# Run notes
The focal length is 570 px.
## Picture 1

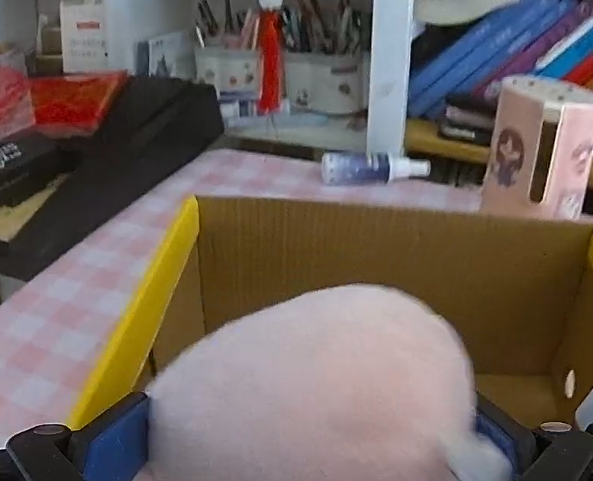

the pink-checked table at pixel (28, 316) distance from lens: 39 cm
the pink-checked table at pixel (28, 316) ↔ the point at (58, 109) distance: 34 cm
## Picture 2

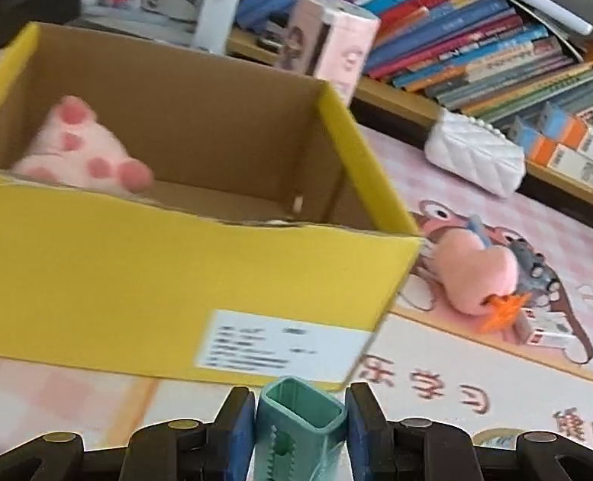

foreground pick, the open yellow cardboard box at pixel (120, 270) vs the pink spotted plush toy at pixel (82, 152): The open yellow cardboard box
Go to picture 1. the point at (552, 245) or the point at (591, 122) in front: The point at (552, 245)
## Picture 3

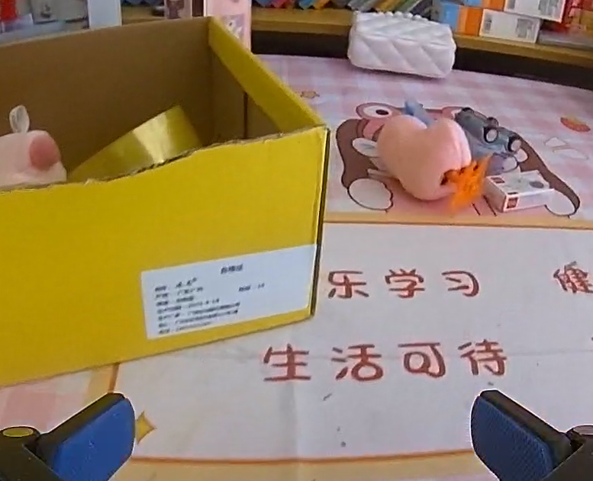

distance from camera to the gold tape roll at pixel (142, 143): 31 cm
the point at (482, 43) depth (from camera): 68 cm
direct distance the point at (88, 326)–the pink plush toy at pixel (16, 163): 11 cm
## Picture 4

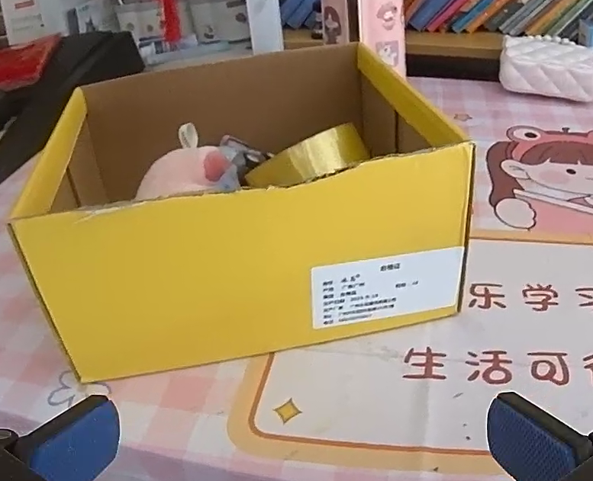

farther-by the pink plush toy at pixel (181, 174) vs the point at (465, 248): 6 cm
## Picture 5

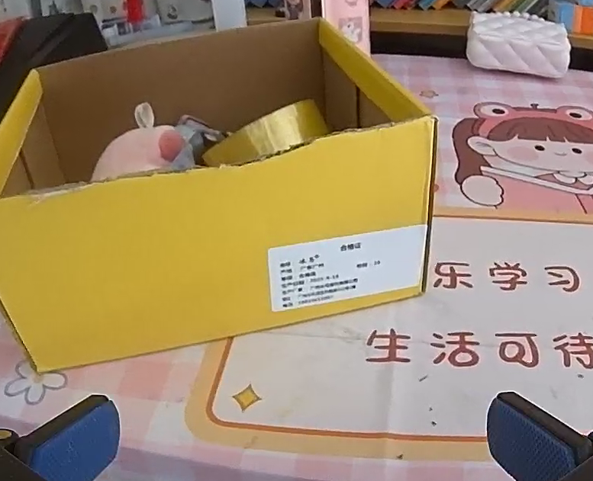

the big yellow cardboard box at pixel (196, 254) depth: 27 cm
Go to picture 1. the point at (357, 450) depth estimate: 11 cm
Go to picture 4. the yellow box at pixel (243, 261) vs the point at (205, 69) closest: The yellow box at pixel (243, 261)
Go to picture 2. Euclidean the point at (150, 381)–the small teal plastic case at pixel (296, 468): 19 cm
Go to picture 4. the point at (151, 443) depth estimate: 28 cm
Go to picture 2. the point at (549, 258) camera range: 58 cm
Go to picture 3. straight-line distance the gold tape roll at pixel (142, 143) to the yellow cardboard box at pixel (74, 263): 10 cm
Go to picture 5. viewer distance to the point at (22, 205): 24 cm
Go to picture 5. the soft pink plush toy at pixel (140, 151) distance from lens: 35 cm
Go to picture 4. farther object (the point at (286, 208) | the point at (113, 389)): The point at (113, 389)
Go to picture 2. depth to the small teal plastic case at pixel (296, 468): 12 cm
